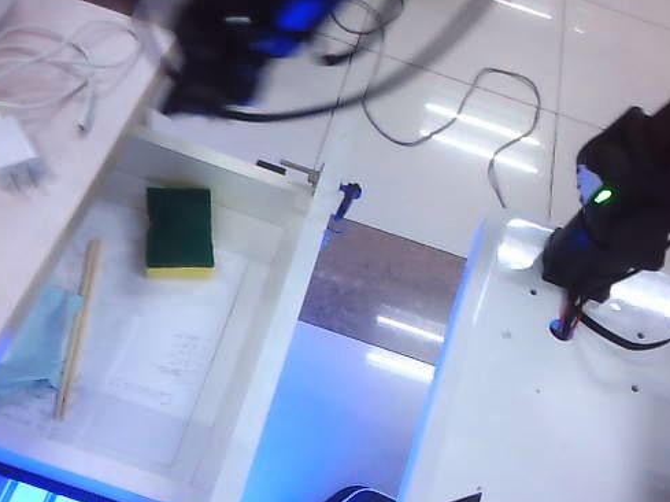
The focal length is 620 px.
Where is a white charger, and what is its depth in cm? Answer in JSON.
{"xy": [11, 151], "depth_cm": 47.8}
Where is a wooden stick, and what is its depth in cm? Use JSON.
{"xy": [80, 325], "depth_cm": 61.9}
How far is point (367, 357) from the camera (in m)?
1.320
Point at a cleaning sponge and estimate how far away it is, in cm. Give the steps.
Position in the image: (181, 231)
Edges: (145, 232), (211, 232)
Apparent span = 211 - 145 = 66 px
True span ≈ 7.0 cm
Depth = focal length × true span / apparent span = 620 × 7.0 / 66 = 65.8 cm
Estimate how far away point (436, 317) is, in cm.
140.5
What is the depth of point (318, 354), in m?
1.305
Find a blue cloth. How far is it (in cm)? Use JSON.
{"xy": [39, 343], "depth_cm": 58.2}
